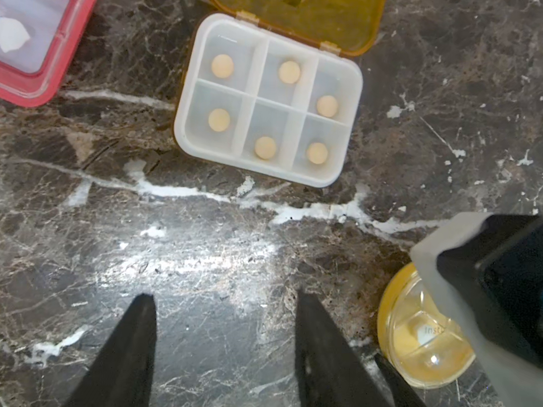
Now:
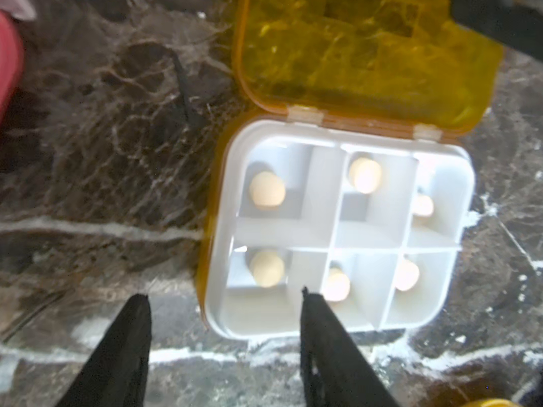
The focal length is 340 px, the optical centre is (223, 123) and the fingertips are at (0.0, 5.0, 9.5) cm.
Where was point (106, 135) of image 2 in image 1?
[141, 41]
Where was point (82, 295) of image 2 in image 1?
[129, 143]
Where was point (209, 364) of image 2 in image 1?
[211, 202]
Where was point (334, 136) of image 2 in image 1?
[265, 33]
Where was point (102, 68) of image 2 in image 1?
[139, 2]
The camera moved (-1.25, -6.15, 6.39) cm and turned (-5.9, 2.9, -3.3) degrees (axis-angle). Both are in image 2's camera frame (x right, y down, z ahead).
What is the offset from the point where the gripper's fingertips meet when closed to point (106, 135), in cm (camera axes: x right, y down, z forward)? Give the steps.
Match in image 1: (141, 41)
Lens distortion: small
Corrected for the turn = (141, 41) rotated by (5.9, -2.9, 3.3) degrees = (126, -4)
Parallax in y = -4 - 135 = -139 px
Pixels from centre = -4 - 123 = -127 px
Depth = (focal length · move down - pixels from centre · move ahead) / parallax = (340 · (-6.15) - (-127) · 6.39) / (-139) = (-2091 - (-811.53)) / (-139) = -1279.47 / (-139) = 9.2 cm
Right of the camera = (x - centre x) · depth / focal length = (106 - 223) · 9.2 / 340 = -3.2 cm
Down from the camera = (y - centre y) · depth / focal length = (135 - 123) · 9.2 / 340 = 0.3 cm
From the fingertips = (right, down, depth) - fingertips = (-3.2, 0.3, 9.2) - (0.0, 5.0, 9.5) = (-3.2, -4.7, -0.3) cm
Would the fingertips close on that exact spot? no
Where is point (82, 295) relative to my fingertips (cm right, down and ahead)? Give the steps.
Match in image 1: (129, 143)
Lens distortion: small
Corrected for the turn = (129, 143) rotated by (5.9, -2.9, 3.3) degrees = (110, 102)
Parallax in y = 102 - 295 = -193 px
Pixels from centre = 102 - 123 = -21 px
Depth = (focal length · move down - pixels from centre · move ahead) / parallax = (340 · (-6.15) - (-21) · 6.39) / (-193) = (-2091 - (-134.19)) / (-193) = -1956.81 / (-193) = 10.1 cm
Right of the camera ≈ -4.2 cm
Down from the camera ≈ 4.8 cm
From the fingertips = (right, down, depth) - fingertips = (-4.2, 4.8, 10.1) - (0.0, 5.0, 9.5) = (-4.2, -0.2, 0.6) cm
Would the fingertips close on that exact spot? maybe
